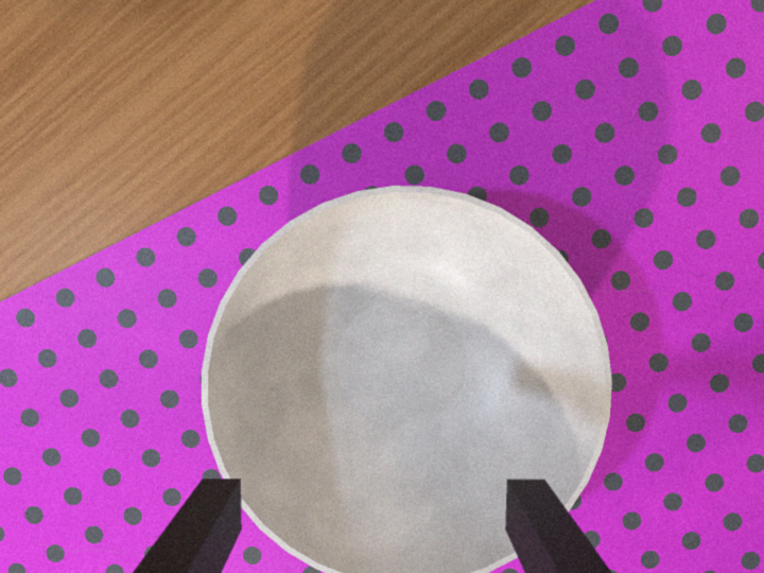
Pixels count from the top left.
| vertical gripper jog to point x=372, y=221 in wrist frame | up 8.7 centimetres |
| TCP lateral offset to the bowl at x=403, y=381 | right 1.8 centimetres |
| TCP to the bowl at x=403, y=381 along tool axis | 16.0 centimetres |
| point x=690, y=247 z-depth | 29.9 centimetres |
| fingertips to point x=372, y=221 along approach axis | 12.8 centimetres |
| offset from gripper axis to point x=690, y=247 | right 19.4 centimetres / up 7.3 centimetres |
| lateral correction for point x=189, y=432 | left 11.8 centimetres |
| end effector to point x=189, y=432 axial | 16.7 centimetres |
